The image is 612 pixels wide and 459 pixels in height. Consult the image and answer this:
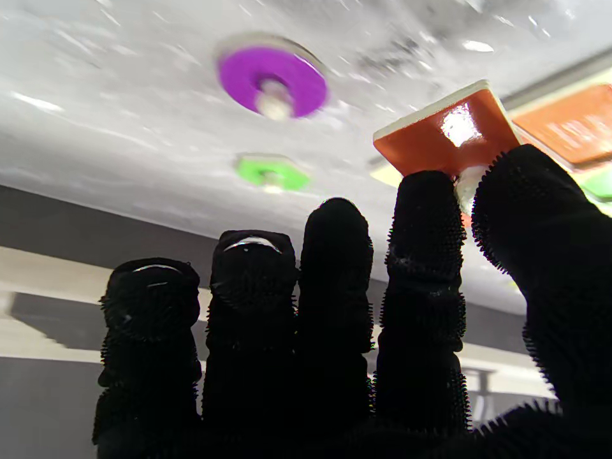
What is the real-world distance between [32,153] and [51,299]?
174 millimetres

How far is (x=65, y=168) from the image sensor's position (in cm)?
27.1

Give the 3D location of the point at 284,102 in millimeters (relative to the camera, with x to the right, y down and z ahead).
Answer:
(-8, -48, 133)

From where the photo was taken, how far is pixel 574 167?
0.507ft

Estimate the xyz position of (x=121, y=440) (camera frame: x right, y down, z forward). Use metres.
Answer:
(-0.044, 0.050, 0.083)

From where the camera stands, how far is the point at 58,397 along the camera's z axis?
1.156ft

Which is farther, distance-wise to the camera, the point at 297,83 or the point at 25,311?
the point at 25,311

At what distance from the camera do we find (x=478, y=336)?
788 mm

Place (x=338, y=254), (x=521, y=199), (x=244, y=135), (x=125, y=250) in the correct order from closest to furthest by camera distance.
(x=521, y=199)
(x=338, y=254)
(x=244, y=135)
(x=125, y=250)

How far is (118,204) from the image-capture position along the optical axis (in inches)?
14.07

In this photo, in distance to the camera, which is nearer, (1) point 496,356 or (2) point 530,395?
(1) point 496,356

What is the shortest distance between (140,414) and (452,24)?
0.13m

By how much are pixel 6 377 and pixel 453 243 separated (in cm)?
42.1

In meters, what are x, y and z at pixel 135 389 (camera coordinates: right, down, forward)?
(-0.043, 0.040, 0.089)

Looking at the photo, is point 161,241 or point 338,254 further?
point 161,241

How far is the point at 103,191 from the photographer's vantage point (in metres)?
0.32

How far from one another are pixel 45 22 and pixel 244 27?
72 millimetres

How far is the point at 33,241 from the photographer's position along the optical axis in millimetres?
351

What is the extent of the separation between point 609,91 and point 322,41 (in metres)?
0.09

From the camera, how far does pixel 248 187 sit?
0.25 meters

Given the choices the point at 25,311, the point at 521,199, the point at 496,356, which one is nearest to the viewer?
the point at 521,199

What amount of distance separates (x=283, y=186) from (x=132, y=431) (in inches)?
6.72

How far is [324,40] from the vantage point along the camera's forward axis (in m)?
0.11
